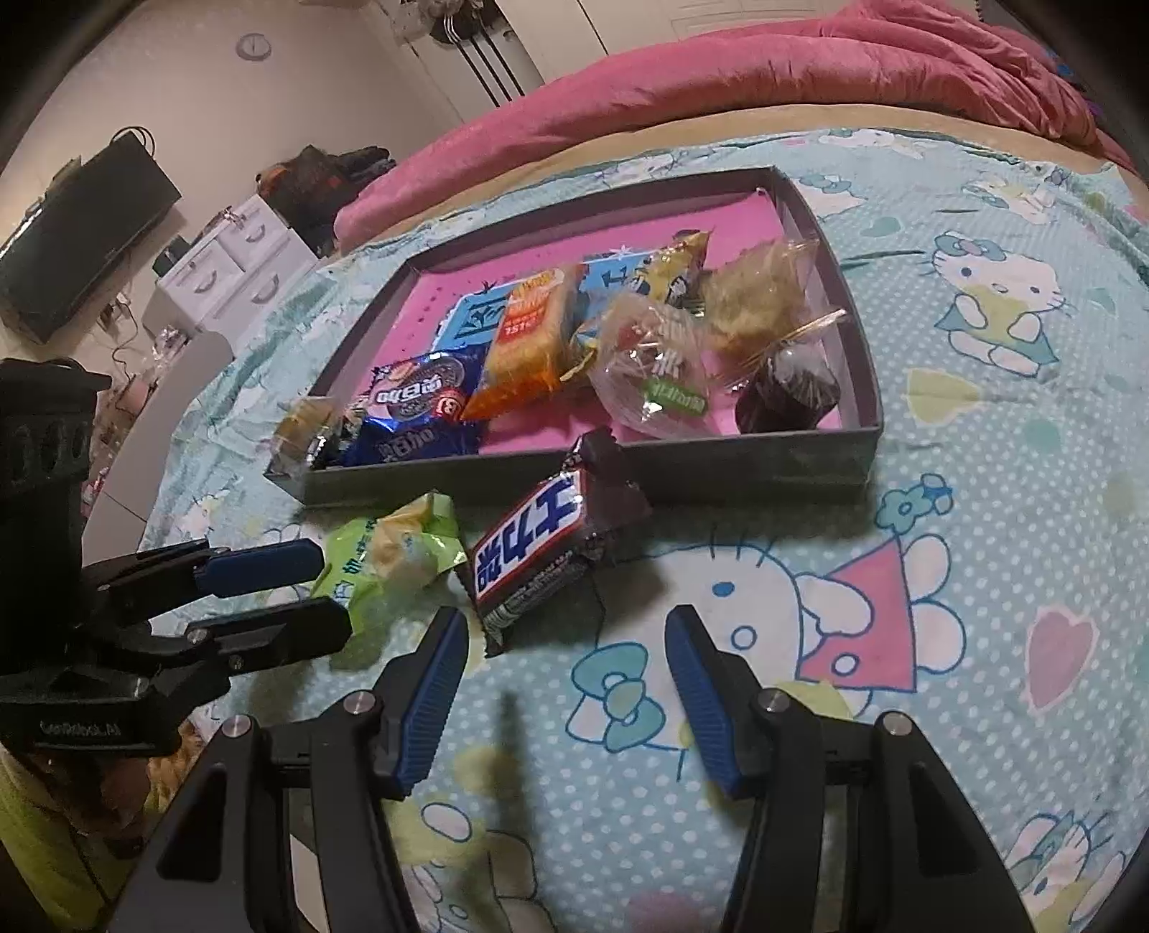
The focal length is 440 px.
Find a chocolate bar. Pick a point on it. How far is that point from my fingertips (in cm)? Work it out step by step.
Where the fingertips would meet: pixel (573, 623), depth ~ 12.9 cm
Chocolate bar: pixel (560, 530), depth ~ 12.1 cm
Forward = object depth - fingertip depth = 12.1 - 12.9 = -0.8 cm
Right of the fingertips ~ -0.4 cm
Down from the fingertips ~ -2.9 cm
Straight-line distance = sqrt(forward**2 + right**2 + down**2) = sqrt((-0.8)**2 + (-0.4)**2 + (-2.9)**2) = 3.0 cm
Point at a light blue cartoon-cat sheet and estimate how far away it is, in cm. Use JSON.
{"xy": [596, 830], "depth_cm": 10.2}
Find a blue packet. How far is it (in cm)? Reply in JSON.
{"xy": [408, 416], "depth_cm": 18.8}
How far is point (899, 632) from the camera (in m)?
0.092
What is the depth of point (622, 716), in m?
0.120
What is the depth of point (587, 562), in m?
0.125
